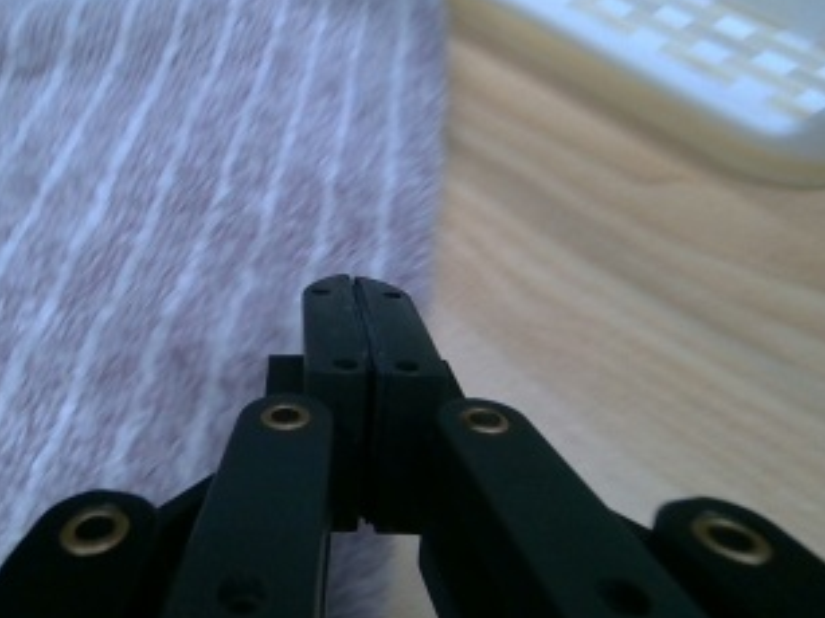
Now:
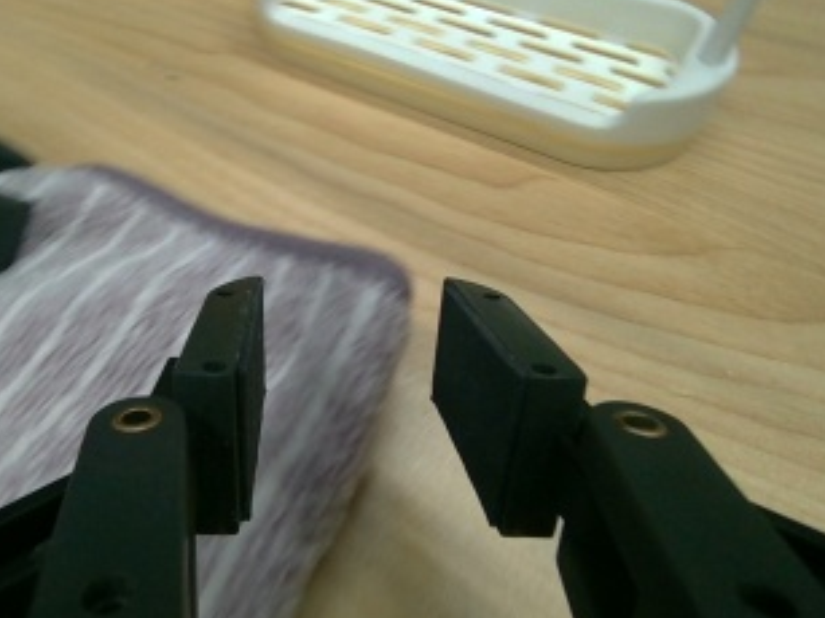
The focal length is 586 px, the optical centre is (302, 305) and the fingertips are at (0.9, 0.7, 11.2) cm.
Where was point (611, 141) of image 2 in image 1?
[779, 151]
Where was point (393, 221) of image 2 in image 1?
[519, 197]
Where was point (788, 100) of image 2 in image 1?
out of view
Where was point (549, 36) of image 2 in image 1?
[724, 19]
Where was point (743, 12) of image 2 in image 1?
out of view
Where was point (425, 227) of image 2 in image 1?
[552, 210]
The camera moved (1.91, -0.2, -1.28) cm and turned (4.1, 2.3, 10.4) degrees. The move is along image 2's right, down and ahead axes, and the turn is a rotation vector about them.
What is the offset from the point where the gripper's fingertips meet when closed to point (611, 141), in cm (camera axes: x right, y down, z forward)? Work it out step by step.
Same point in image 1: (779, 151)
Lens distortion: small
Without the rotation = (779, 151) rotated by (-4.1, -2.3, -10.4) degrees = (702, 122)
Parallax in x = 702 - 611 = 91 px
Pixels from centre = 702 - 302 = 400 px
Depth = (focal length * move right - pixels from centre * move ahead) / parallax = (586 * 1.91 - 400 * (-1.28)) / 91 = (1119.26 - (-512)) / 91 = 1631.26 / 91 = 17.9 cm
Right of the camera = (x - centre x) * depth / focal length = (611 - 302) * 17.9 / 586 = 9.4 cm
Down from the camera = (y - centre y) * depth / focal length = (141 - 305) * 17.9 / 586 = -5.0 cm
Offset = (right, down, depth) - fingertips = (9.4, -5.0, 17.9) - (0.9, 0.7, 11.2) = (8.5, -5.7, 6.7) cm
Between the fingers? no
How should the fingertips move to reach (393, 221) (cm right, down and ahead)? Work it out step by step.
Same point in image 1: (519, 197)
Lens distortion: small
Without the rotation = (519, 197) rotated by (-4.1, -2.3, -10.4) degrees = (472, 207)
Parallax in x = 472 - 393 = 79 px
Pixels from centre = 472 - 302 = 170 px
Depth = (focal length * move right - pixels from centre * move ahead) / parallax = (586 * 1.91 - 170 * (-1.28)) / 79 = (1119.26 - (-217.6)) / 79 = 1336.86 / 79 = 16.9 cm
Right of the camera = (x - centre x) * depth / focal length = (393 - 302) * 16.9 / 586 = 2.6 cm
Down from the camera = (y - centre y) * depth / focal length = (221 - 305) * 16.9 / 586 = -2.4 cm
Offset = (right, down, depth) - fingertips = (2.6, -2.4, 16.9) - (0.9, 0.7, 11.2) = (1.7, -3.1, 5.7) cm
Between the fingers? no
